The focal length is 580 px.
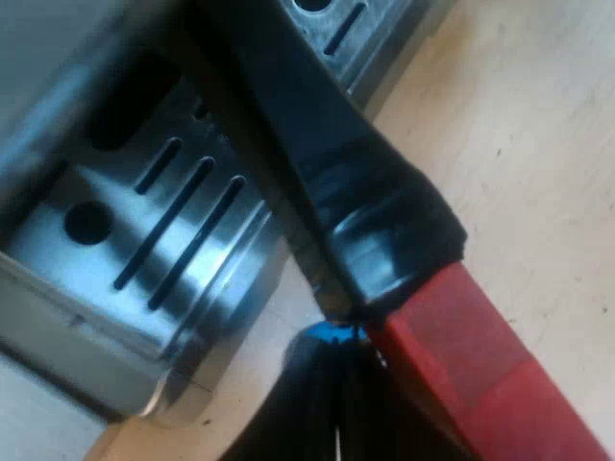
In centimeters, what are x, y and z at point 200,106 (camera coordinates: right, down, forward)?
(-5.1, -6.2, 25.9)

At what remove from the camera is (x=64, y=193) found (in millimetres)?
238

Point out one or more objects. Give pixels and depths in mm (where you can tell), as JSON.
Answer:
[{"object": "handle", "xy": [384, 211]}, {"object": "slotted metal drip tray", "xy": [48, 250], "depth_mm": 231}]

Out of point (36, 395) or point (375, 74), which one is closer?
point (36, 395)

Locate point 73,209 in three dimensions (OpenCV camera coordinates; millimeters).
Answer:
(-98, -14, 237)

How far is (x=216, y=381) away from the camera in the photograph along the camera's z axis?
257mm

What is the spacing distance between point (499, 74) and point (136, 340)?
0.265 metres

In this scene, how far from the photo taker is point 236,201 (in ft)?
0.821

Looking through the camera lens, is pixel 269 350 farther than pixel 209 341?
Yes

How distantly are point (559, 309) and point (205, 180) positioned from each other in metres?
0.204

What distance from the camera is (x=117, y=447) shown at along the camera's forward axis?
0.868ft

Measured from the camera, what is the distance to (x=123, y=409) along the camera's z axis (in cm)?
22.3

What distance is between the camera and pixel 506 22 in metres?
0.368

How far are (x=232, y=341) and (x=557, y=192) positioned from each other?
0.211 meters

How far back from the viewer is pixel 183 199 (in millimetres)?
246

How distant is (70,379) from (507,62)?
301 mm

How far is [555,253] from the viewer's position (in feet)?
1.085

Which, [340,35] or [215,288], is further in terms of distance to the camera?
[340,35]
